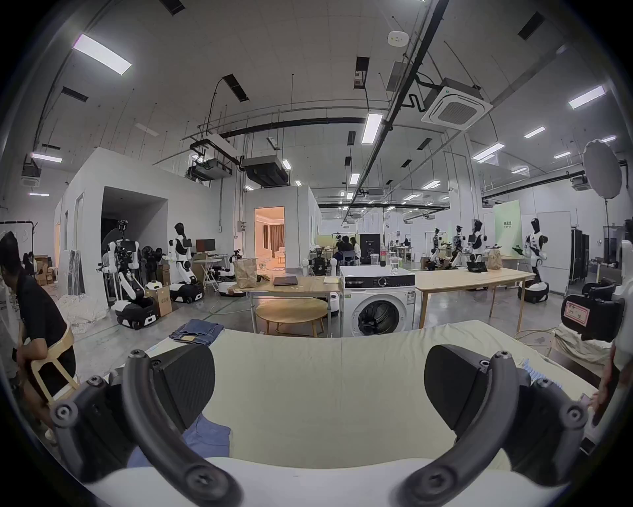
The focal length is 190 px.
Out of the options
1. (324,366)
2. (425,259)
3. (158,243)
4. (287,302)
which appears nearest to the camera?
(324,366)

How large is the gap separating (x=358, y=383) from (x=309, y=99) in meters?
6.08

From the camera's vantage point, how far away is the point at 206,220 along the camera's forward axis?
17.141ft

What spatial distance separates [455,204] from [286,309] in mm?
6616

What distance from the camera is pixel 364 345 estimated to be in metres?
0.89

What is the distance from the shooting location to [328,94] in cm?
397.1

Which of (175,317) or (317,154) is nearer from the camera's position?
(175,317)

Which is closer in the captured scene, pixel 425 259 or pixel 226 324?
pixel 226 324

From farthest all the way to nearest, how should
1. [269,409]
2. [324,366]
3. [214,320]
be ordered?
[214,320] > [324,366] > [269,409]

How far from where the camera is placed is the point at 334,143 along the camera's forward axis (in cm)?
689.2

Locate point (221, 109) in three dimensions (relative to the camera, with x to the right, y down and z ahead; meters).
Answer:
(-2.868, -4.369, 4.070)

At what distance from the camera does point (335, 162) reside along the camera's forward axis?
27.890 feet

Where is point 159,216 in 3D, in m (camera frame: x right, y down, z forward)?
(-4.094, -0.982, 3.713)

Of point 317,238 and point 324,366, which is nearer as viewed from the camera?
point 324,366

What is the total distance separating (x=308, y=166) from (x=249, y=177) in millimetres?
4406

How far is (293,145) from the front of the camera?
273.60 inches

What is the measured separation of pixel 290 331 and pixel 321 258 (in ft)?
3.86

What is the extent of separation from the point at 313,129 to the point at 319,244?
458.3cm

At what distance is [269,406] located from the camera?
0.47m

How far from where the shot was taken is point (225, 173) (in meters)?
5.19

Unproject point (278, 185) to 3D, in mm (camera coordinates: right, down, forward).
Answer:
(-1354, -2411, 6191)

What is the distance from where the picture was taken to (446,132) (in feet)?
15.83

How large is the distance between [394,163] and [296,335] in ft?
30.73
